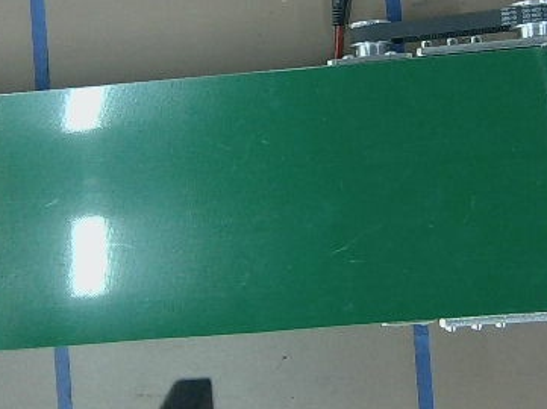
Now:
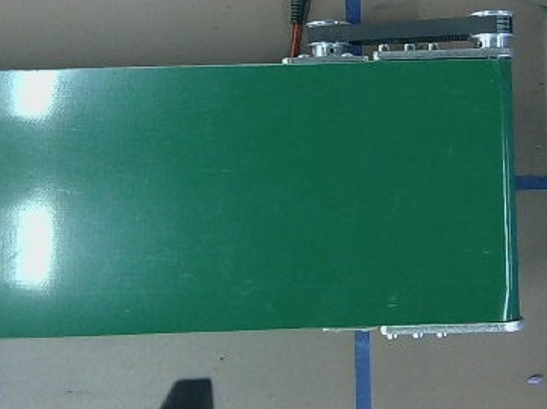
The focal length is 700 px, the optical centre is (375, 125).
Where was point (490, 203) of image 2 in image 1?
[541, 192]
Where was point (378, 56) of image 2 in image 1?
[421, 53]
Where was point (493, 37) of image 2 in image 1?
[535, 25]
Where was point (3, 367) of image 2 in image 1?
[76, 373]
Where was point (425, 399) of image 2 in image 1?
[486, 390]
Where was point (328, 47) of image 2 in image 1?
[371, 47]
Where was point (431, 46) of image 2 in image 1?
[473, 39]
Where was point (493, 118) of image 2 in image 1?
[540, 107]
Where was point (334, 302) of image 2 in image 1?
[391, 297]
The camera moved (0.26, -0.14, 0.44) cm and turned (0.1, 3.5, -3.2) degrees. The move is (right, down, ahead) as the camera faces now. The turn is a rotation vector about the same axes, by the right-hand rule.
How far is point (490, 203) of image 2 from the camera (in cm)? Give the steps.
Same point in image 1: (541, 192)
Lens distortion: small
Corrected for the turn = (541, 192) rotated by (-0.1, -3.5, 3.2) degrees = (493, 200)
Disparity in x = 493 - 490 = 3 px, too small to triangulate
Estimated depth ~ 40.0 cm
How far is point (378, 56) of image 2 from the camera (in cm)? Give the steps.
Same point in image 1: (421, 53)
Lens distortion: small
Corrected for the turn = (421, 53) rotated by (-0.1, -3.5, 3.2) degrees = (382, 56)
Disparity in x = 382 - 378 = 4 px, too small to triangulate
Estimated depth ~ 39.9 cm
